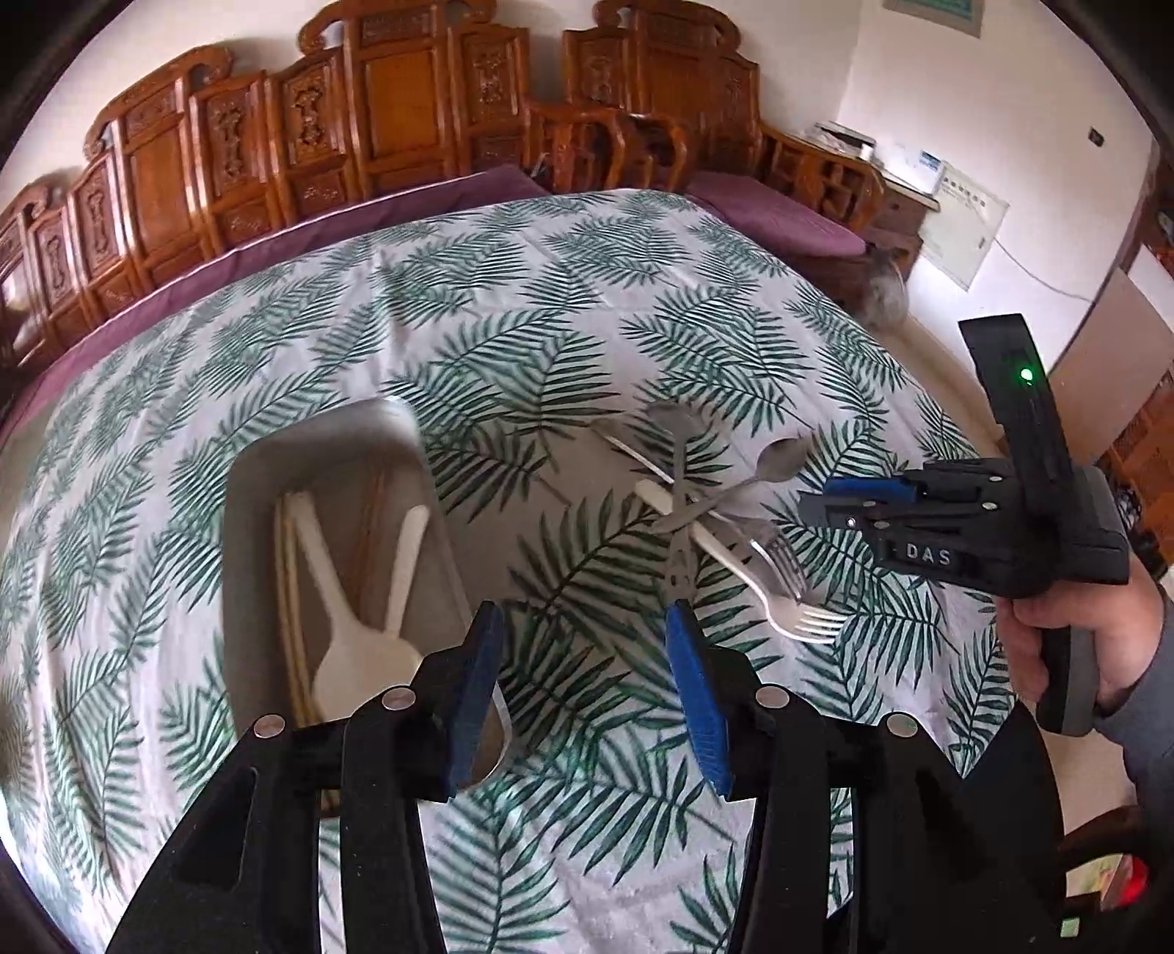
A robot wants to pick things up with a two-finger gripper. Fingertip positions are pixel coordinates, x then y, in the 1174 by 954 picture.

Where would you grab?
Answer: [[429, 581], [478, 566]]

